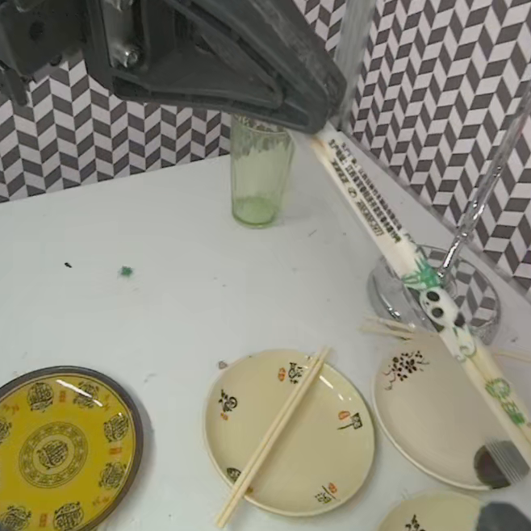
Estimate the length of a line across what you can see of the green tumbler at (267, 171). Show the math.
True size ~ 7.4 cm
Edges: (230, 171), (291, 172)
Apparent size = sqrt((291 - 230)**2 + (172 - 171)**2) = 61 px
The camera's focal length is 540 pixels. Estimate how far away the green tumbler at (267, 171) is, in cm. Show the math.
Depth = focal length * true size / apparent size = 540 * 7.4 / 61 = 65.5 cm
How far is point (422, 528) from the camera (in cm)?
43.9
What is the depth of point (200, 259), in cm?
66.1
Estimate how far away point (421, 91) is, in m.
0.738
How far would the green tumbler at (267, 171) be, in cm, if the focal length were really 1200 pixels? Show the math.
Depth = focal length * true size / apparent size = 1200 * 7.4 / 61 = 145.6 cm
